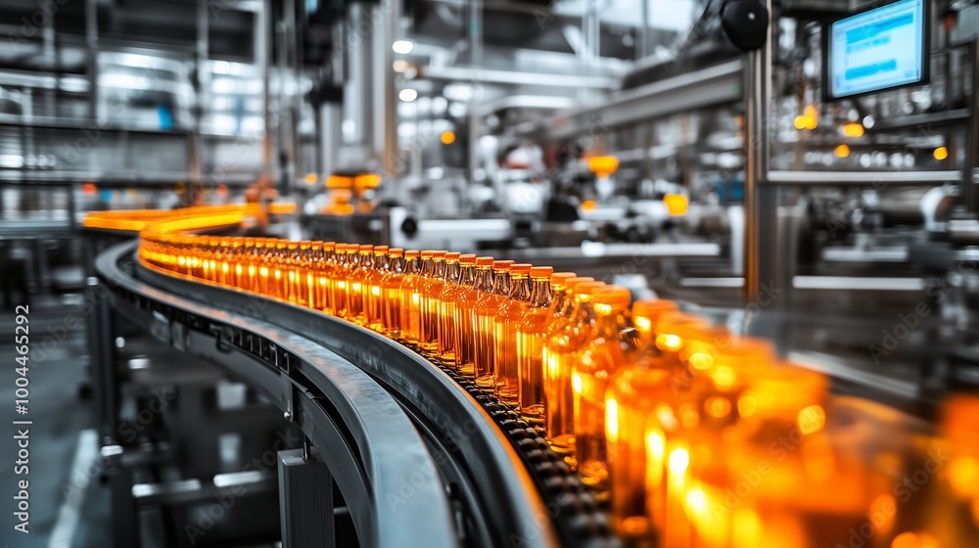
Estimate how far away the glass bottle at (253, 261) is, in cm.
243.0
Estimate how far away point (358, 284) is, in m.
1.86
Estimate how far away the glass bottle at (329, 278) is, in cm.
202.7
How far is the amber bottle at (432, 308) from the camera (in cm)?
153.9
